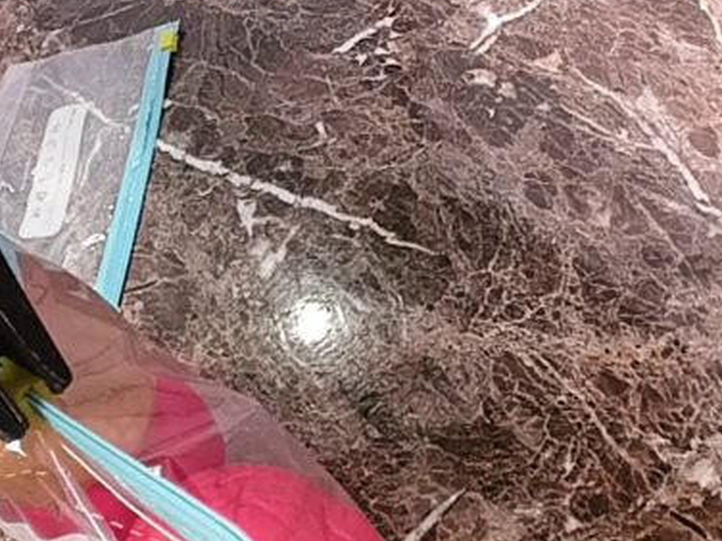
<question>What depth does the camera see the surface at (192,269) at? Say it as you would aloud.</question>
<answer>twenty-nine centimetres</answer>
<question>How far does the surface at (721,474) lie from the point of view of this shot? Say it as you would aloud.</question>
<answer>twenty-one centimetres</answer>
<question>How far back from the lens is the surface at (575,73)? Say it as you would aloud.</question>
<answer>thirty centimetres</answer>
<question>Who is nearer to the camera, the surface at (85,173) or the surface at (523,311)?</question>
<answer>the surface at (523,311)</answer>
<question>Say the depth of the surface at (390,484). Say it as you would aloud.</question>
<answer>twenty-three centimetres</answer>
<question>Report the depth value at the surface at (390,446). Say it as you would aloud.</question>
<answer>twenty-four centimetres</answer>
